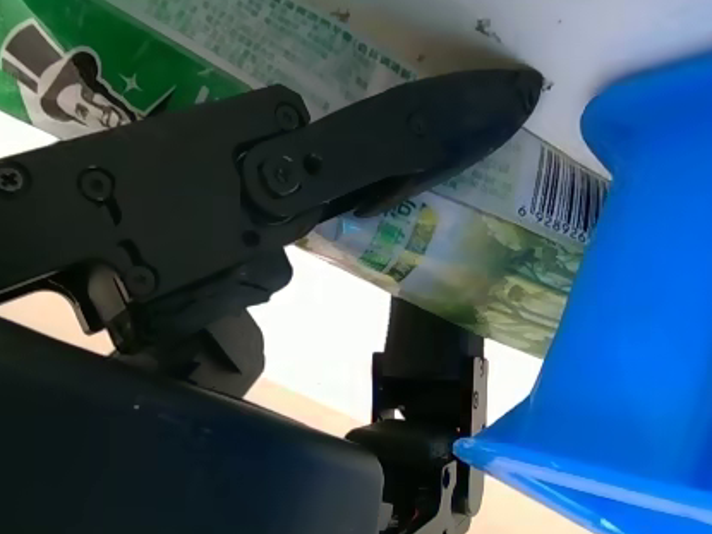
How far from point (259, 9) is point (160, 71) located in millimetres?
20

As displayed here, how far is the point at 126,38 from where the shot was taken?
0.099m

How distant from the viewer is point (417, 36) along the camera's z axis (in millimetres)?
133

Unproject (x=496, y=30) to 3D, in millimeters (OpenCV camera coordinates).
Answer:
(25, -43, 123)

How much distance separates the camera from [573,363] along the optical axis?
95 mm

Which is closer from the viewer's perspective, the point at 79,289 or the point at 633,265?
the point at 79,289

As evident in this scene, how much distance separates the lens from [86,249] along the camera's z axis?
2.91 inches

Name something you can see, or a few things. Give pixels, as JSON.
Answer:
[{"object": "green box", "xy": [289, 72]}]

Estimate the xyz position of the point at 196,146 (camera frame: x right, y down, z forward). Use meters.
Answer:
(-0.020, -0.015, 0.083)

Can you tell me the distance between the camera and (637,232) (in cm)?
10.5

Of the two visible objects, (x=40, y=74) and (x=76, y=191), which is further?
(x=40, y=74)

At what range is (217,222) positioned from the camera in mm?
83

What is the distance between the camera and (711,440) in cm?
7.9

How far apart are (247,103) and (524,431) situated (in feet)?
0.189

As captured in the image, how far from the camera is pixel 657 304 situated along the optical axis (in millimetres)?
95

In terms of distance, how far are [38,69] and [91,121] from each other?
0.42 inches

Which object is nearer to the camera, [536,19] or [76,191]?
[76,191]

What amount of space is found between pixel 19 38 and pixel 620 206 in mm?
97
